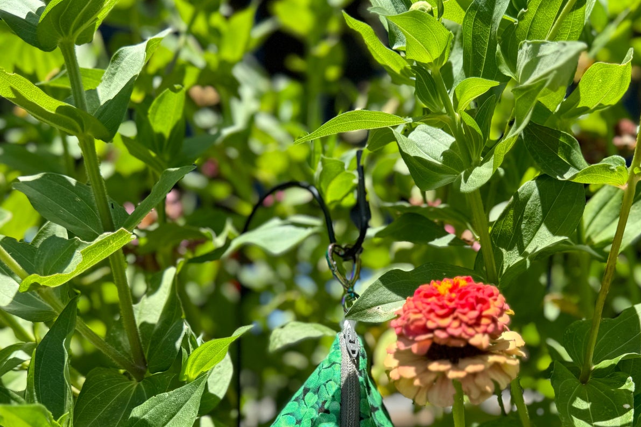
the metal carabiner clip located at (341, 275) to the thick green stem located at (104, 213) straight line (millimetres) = 123
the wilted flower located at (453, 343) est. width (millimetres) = 59
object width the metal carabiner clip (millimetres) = 15
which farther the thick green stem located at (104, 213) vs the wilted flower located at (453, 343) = thick green stem
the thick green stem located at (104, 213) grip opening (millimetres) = 6
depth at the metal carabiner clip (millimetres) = 725
